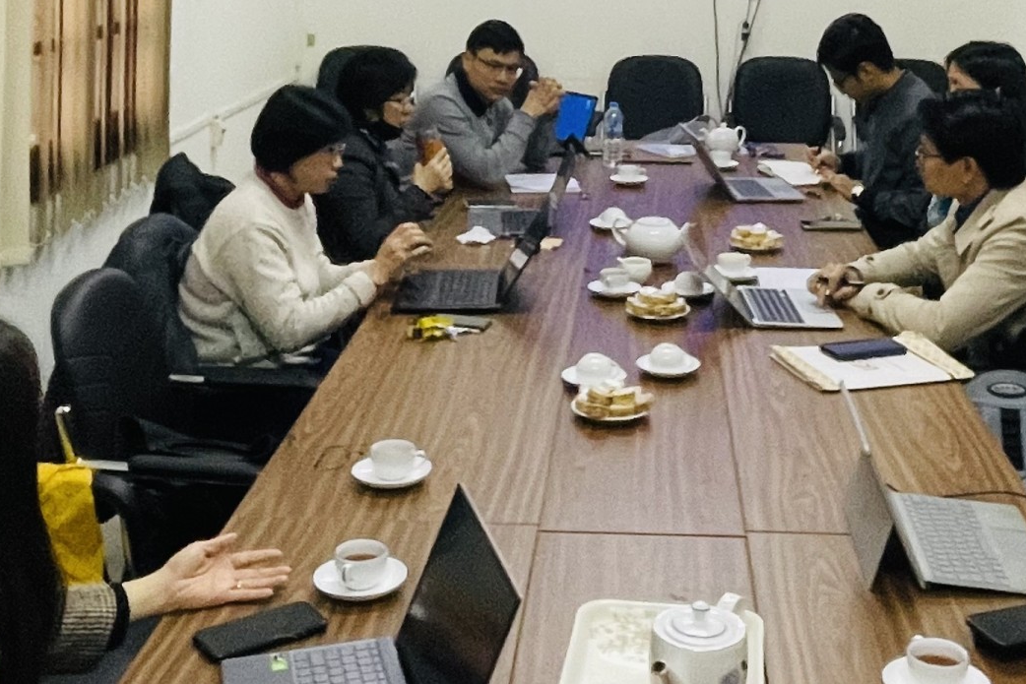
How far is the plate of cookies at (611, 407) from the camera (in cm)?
279.3
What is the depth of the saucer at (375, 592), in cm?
205.5
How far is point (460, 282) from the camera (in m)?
3.688
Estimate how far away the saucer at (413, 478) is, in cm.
244.7
